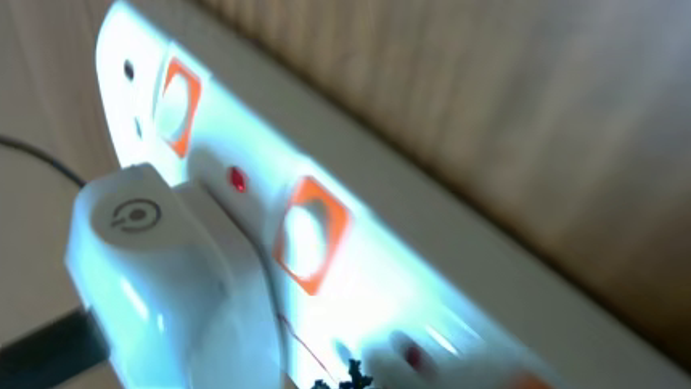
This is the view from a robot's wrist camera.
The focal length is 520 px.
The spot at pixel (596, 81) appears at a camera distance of 2.8 inches.
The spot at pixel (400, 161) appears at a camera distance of 4.1 inches.
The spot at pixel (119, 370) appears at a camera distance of 4.3 inches.
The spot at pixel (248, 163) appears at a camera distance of 4.5 inches.
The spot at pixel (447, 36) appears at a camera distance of 3.5 inches.
